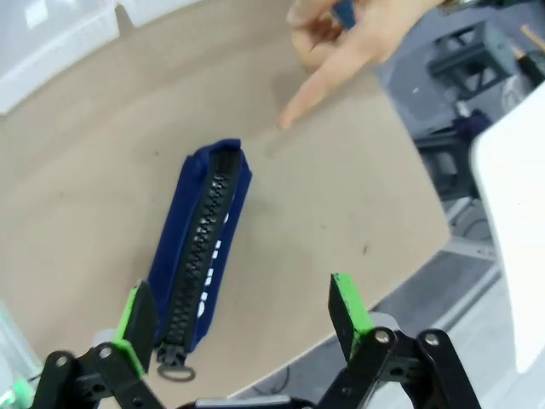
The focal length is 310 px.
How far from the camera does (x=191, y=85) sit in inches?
11.87

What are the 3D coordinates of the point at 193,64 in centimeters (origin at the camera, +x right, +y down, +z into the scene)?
(-8.0, -16.1, 30.2)

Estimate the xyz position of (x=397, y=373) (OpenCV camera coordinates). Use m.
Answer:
(0.045, 0.055, 0.091)

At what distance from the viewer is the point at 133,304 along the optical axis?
116mm

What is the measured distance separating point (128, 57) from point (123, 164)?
12.7cm

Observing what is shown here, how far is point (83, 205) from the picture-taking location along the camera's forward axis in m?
0.285

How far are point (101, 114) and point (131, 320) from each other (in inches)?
10.52

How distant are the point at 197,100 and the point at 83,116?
0.131 m

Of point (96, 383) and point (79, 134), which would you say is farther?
point (79, 134)

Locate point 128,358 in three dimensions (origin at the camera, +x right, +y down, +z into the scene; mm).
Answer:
(-49, 50, 93)

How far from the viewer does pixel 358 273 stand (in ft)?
1.047

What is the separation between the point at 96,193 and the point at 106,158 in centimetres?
3.8

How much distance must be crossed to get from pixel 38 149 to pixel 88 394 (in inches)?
12.24

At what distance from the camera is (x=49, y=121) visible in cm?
28.4

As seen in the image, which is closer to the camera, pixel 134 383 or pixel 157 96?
pixel 134 383

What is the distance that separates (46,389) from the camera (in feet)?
0.220

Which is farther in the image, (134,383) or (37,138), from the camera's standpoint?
(37,138)

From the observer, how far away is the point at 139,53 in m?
0.298

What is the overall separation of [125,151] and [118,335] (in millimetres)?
238

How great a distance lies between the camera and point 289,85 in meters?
0.313

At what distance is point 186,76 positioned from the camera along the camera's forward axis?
11.86 inches
